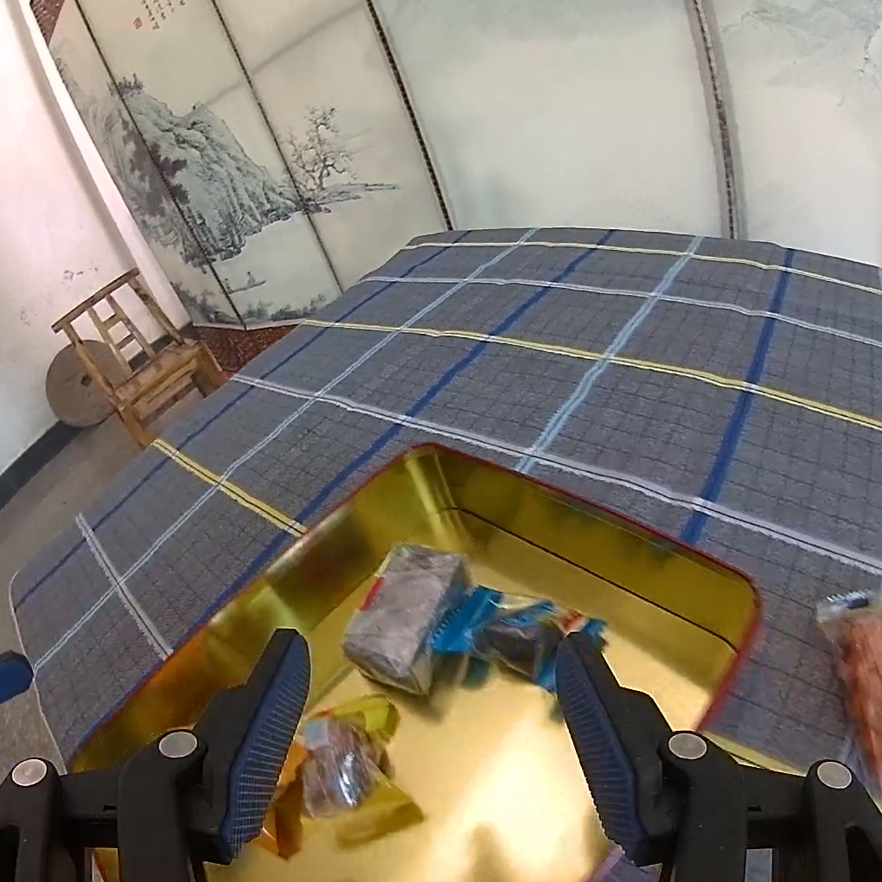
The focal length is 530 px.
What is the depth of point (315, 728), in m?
0.188
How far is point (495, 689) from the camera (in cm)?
20.8
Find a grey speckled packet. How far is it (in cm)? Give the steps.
Pixel: (419, 585)
Edge pixels: (379, 681), (428, 548)
Apparent size = √((428 − 379)² + (681 − 548)²) = 142 px
True size ≈ 6.1 cm
Depth = focal length × true size ÷ apparent size = 530 × 6.1 ÷ 142 = 22.8 cm
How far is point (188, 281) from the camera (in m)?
1.671
